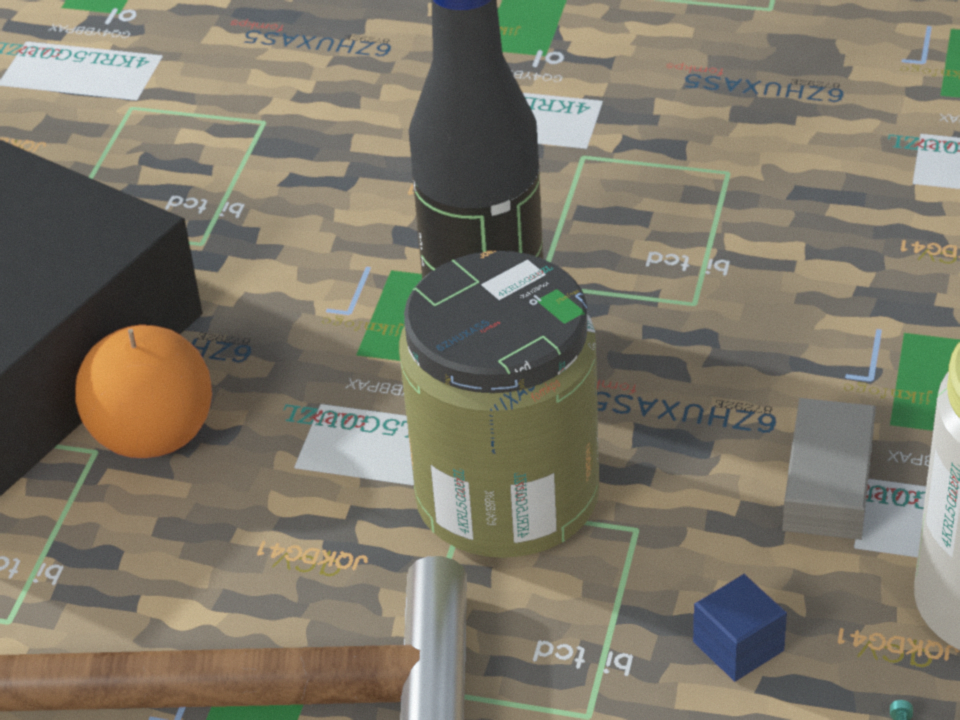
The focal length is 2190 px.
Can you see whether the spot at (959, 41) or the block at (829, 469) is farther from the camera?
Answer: The spot at (959, 41).
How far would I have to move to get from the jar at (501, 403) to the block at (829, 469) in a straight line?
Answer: 17.0 cm.
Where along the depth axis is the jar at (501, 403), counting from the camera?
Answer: 93.3 cm.
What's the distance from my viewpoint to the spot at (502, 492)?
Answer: 96.8 cm.
